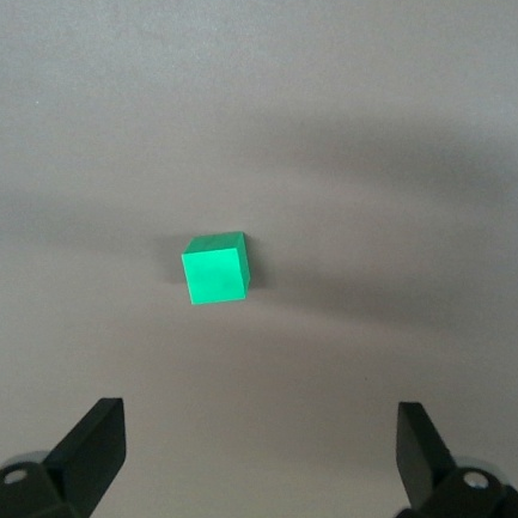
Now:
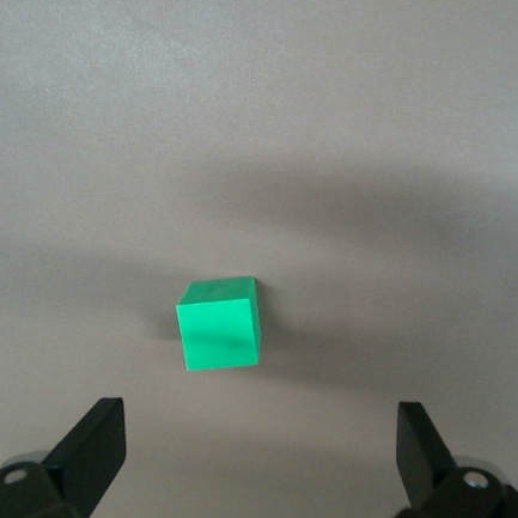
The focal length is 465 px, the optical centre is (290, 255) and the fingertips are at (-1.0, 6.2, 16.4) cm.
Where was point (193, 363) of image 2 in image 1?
[195, 297]
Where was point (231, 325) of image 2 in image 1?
[224, 269]
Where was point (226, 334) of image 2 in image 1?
[220, 276]
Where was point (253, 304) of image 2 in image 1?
[240, 253]
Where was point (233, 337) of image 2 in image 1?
[226, 278]
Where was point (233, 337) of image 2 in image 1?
[226, 278]
